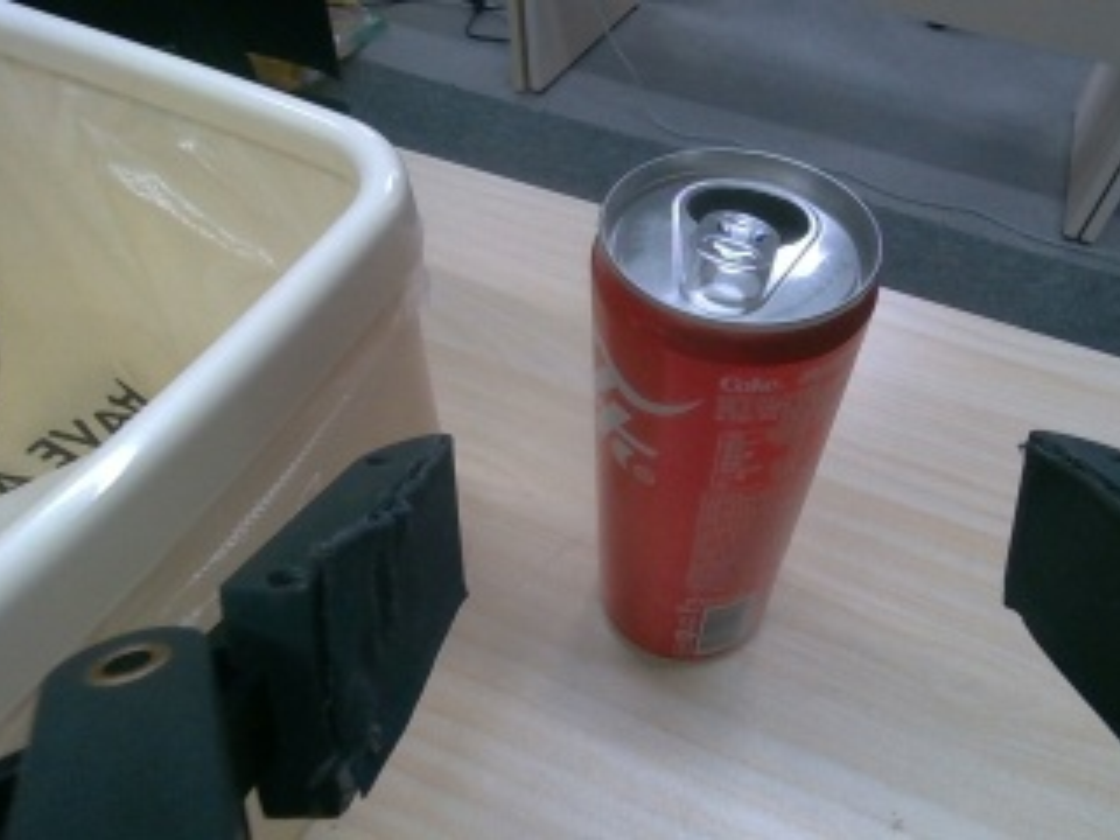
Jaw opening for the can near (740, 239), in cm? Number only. 5.0
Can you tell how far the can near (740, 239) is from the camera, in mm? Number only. 143
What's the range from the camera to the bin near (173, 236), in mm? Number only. 204
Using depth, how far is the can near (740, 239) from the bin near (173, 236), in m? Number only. 0.159
